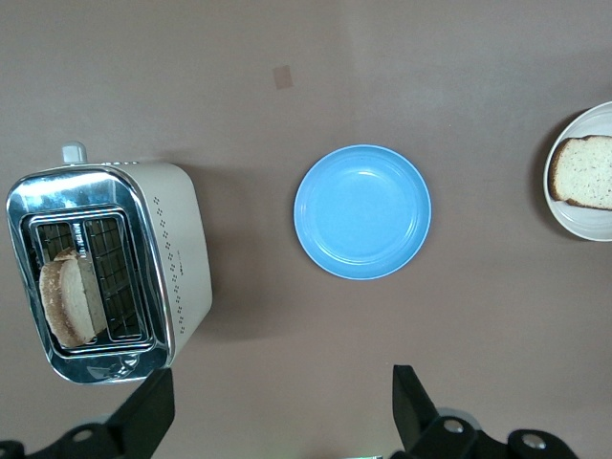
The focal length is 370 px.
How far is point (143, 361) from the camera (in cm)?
41.9
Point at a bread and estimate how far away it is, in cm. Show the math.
Location: (580, 162)
Endpoints: (579, 139), (579, 206)
Span in the image = 206 − 139 = 67 px
Actual span ≈ 9.5 cm
Distance = focal length × actual span / span in the image = 370 × 9.5 / 67 = 52.5 cm
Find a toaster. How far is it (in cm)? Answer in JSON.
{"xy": [126, 215], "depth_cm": 38.4}
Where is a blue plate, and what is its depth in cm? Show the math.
Location: (361, 210)
Endpoints: (294, 212), (430, 212)
Span in the image = 430 − 294 = 136 px
Actual span ≈ 19.9 cm
Distance = focal length × actual span / span in the image = 370 × 19.9 / 136 = 54.1 cm
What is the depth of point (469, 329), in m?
0.595
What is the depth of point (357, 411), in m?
0.630
